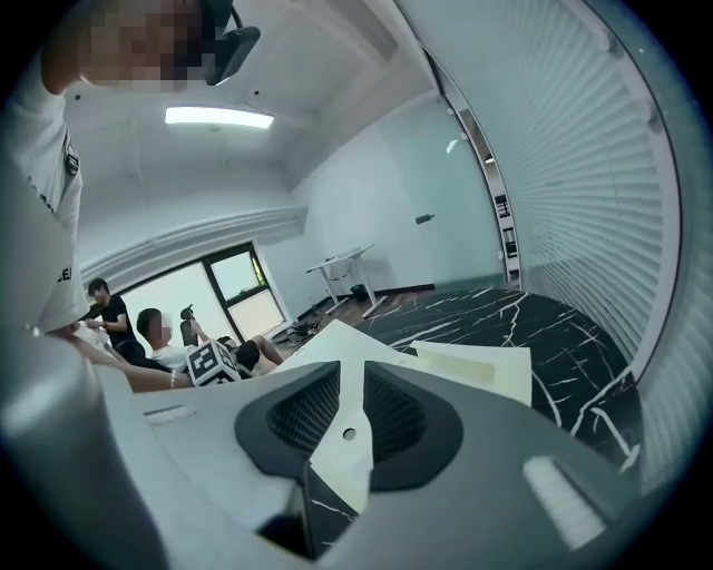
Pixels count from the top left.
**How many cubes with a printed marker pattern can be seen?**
One

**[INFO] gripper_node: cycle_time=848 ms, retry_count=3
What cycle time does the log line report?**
The log line reports a cycle time of 848 ms.

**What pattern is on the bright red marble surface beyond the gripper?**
The marble surface is black rather than red, and it has white veins running across it.

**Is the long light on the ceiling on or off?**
It is on

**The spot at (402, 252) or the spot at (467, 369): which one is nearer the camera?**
The spot at (467, 369).

